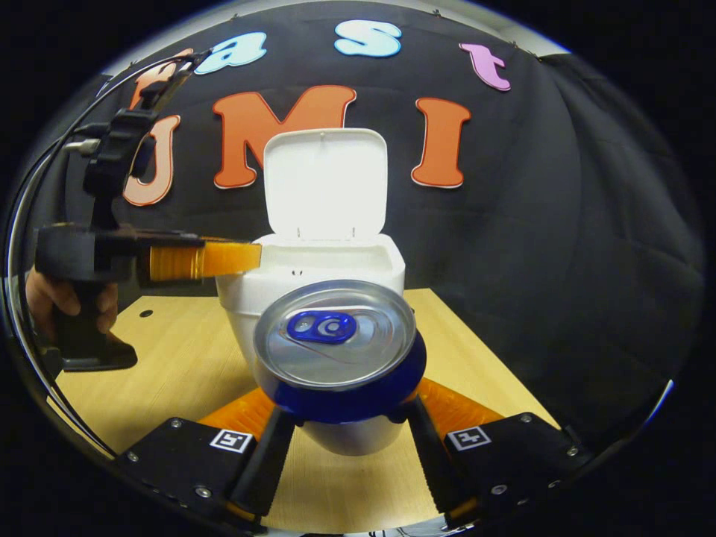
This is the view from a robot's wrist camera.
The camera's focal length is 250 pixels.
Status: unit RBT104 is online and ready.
### Please report the distance between the lens and point (393, 350). [centimetres] Reply in plain English.
Estimated at 7.8 centimeters.

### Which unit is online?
The unit that is online is RBT104.

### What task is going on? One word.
Disposal

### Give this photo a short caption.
Gripper holding a can by an open white bin

### Tell me the distance from the viewpoint to the blue pop can at (337, 347). [centimetres] Reply in plain English.
Close to 8.0 centimeters.

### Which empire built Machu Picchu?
The Inca Empire built Machu Picchu.

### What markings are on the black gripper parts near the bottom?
They have square black-and-white tags on them.

